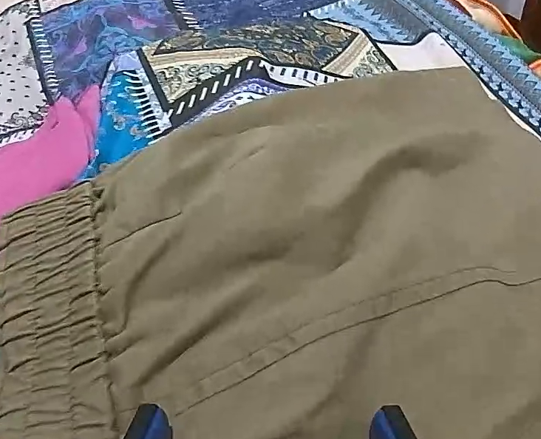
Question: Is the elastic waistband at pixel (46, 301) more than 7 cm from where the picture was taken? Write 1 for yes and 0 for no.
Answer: 1

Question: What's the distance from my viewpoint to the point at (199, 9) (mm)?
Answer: 574 mm.

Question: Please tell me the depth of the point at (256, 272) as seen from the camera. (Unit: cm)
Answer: 15.2 cm.

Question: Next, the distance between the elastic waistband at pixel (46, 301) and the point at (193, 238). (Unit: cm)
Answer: 5.9 cm.

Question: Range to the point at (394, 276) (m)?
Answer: 0.147 m.

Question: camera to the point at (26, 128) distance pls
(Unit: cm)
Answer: 45.6 cm.

